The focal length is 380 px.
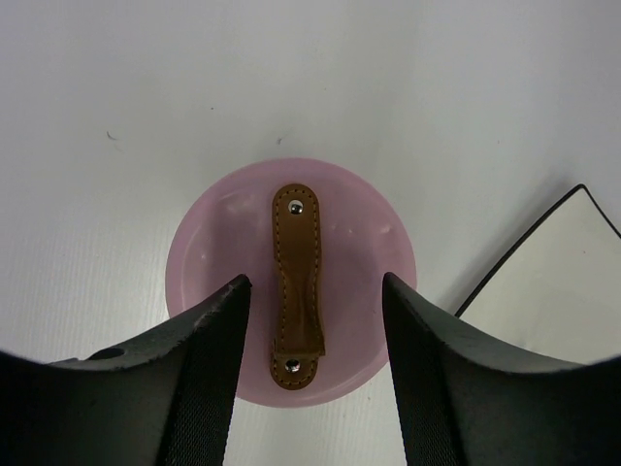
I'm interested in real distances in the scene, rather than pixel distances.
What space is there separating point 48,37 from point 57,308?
0.658 feet

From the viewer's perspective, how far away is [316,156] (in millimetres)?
308

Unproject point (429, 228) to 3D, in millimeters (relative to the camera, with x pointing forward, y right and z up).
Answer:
(323, 96, 5)

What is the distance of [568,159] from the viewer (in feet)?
1.116

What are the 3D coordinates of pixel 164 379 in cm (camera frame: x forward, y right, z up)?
(6.9, -2.8, -2.6)

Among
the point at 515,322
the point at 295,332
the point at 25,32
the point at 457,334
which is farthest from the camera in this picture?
the point at 515,322

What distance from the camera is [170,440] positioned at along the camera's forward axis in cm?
7.2

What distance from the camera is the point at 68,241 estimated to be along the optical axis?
0.283m

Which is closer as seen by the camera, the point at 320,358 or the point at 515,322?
the point at 320,358

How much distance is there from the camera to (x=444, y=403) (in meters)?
0.075

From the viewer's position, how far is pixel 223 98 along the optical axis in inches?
11.65

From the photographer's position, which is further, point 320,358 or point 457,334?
point 320,358

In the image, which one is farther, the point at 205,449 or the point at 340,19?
the point at 340,19

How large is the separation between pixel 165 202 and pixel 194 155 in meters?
0.042

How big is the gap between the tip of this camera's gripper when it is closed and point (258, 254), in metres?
0.026

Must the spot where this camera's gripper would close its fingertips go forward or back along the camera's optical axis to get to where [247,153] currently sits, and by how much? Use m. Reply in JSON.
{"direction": "forward", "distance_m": 0.151}

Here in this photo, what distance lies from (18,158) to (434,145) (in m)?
0.323

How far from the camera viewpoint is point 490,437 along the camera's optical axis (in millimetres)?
61

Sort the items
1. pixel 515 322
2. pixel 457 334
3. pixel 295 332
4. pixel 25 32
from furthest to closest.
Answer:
pixel 515 322
pixel 25 32
pixel 295 332
pixel 457 334

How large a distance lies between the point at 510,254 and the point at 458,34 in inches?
7.62

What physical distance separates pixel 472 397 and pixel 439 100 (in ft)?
1.002

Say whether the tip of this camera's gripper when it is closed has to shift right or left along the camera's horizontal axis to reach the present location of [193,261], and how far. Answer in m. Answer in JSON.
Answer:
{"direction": "left", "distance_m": 0.049}

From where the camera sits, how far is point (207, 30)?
293 mm

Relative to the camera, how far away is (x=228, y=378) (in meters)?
0.116

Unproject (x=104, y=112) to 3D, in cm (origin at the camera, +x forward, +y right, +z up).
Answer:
(28.4, -15.9, 9.2)

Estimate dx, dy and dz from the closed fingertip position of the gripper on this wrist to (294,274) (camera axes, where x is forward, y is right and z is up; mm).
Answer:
(2, -7, 3)

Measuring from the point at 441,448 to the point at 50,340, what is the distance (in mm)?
307
